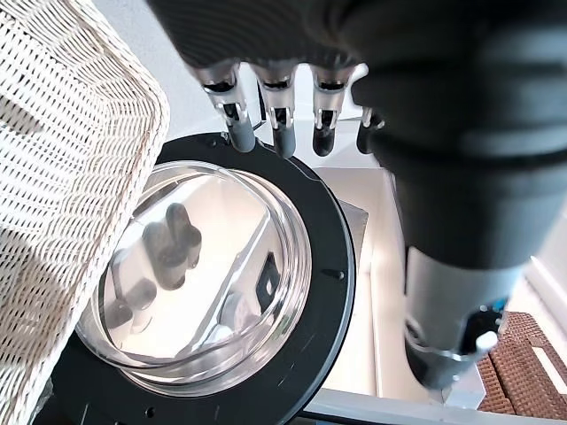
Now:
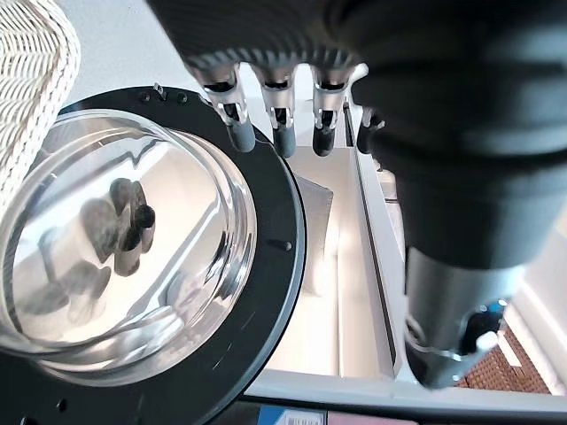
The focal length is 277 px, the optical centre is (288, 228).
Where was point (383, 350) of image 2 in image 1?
hidden
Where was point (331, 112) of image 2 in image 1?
on the gripper
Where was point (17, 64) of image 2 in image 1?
[120, 125]
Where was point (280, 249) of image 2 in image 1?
[334, 278]
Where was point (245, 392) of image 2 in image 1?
[304, 409]
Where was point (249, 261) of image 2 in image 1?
[305, 289]
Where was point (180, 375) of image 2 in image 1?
[249, 390]
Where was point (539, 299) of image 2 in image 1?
out of view
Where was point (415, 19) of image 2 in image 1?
on the gripper
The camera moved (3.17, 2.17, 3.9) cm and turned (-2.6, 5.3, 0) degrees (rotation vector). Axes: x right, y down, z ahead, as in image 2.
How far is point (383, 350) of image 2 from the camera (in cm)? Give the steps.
In image 1: hidden, so can't triangulate
Estimated depth ≈ 34.1 cm
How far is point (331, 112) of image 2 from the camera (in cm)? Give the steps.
In image 1: it moves with the camera, so can't triangulate
Estimated depth ≈ 15.7 cm
